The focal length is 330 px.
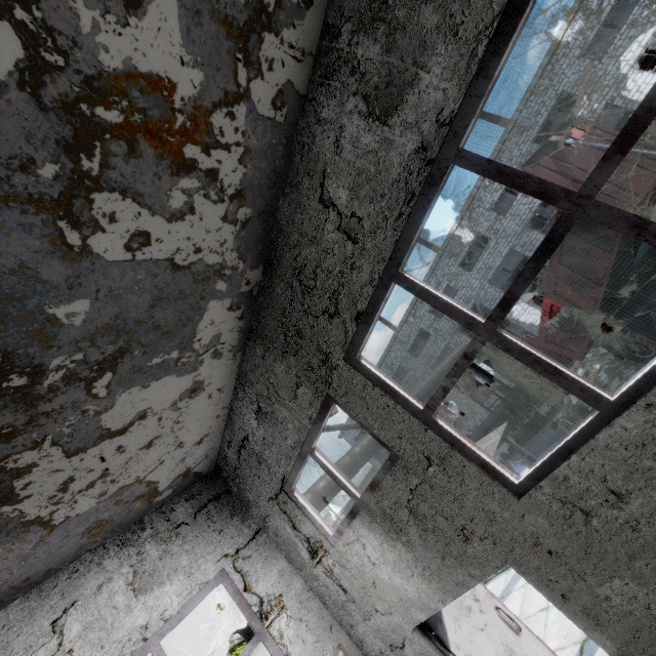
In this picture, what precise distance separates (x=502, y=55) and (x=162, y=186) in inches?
125

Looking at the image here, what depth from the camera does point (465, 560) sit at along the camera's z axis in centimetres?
406

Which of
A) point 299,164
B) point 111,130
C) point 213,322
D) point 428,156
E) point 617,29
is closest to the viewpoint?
point 111,130

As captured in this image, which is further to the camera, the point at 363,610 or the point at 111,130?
the point at 363,610

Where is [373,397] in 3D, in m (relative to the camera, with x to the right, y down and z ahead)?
(0.60, 0.91, 4.30)

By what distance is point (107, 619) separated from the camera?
5289 millimetres

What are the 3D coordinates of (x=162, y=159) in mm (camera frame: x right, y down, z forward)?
(-1539, -1567, 3049)

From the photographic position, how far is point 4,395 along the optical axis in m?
3.21

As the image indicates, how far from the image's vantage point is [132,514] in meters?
6.24

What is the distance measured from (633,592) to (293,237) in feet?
16.8

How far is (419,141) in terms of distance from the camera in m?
3.16

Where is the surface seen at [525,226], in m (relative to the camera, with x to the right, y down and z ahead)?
(13.56, -7.01, 22.55)

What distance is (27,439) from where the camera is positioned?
3.67m

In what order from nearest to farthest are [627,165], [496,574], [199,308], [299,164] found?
[299,164]
[199,308]
[627,165]
[496,574]

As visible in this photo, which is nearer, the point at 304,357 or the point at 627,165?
the point at 304,357

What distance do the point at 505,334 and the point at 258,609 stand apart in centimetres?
654

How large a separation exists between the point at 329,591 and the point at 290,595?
0.82 m

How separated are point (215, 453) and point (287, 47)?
730 cm

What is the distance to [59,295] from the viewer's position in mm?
3066

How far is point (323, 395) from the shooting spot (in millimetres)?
4867

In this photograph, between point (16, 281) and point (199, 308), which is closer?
point (16, 281)

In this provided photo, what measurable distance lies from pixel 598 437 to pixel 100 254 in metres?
4.83

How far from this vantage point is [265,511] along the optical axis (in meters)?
6.80
